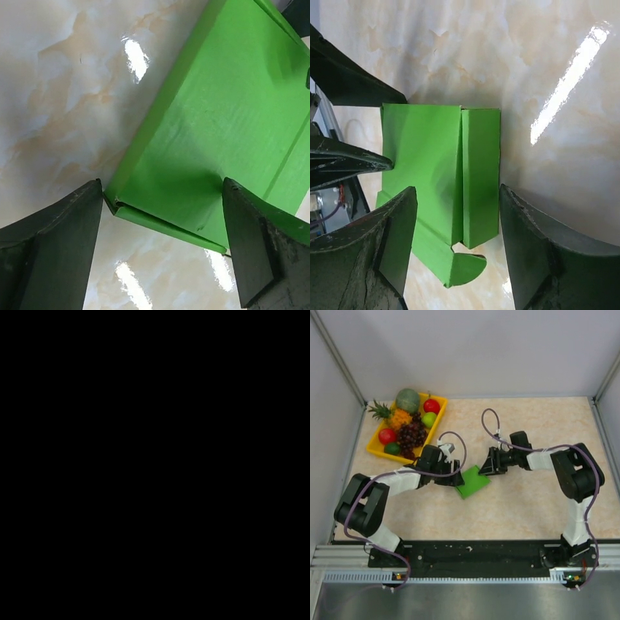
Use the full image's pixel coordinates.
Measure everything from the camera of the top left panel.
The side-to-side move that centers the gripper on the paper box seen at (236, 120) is 3.8 centimeters to the right.
